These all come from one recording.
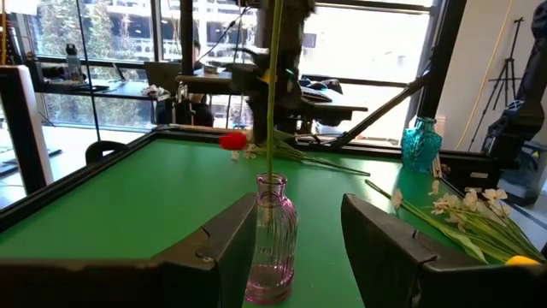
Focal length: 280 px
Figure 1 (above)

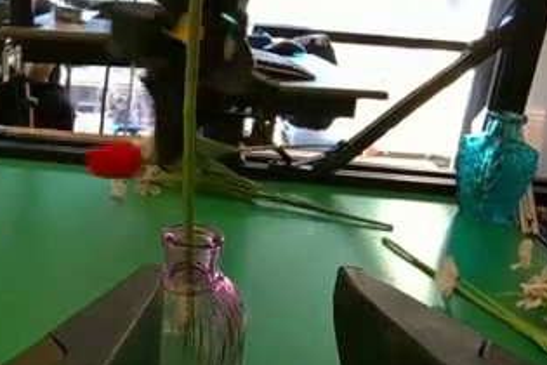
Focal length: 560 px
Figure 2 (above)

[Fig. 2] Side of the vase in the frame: right.
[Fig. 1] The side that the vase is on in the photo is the right.
